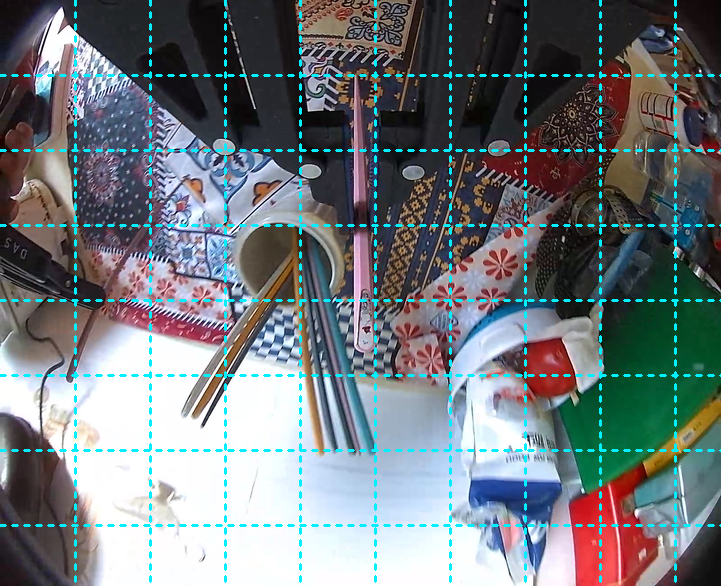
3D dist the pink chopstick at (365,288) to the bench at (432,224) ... 201 mm
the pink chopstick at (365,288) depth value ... 109 mm
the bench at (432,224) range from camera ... 281 mm
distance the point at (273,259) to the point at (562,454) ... 471 mm
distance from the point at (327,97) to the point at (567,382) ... 367 mm
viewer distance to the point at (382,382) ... 374 mm
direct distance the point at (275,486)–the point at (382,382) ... 201 mm
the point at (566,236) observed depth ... 234 mm
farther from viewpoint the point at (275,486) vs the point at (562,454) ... The point at (562,454)
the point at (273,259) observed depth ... 244 mm
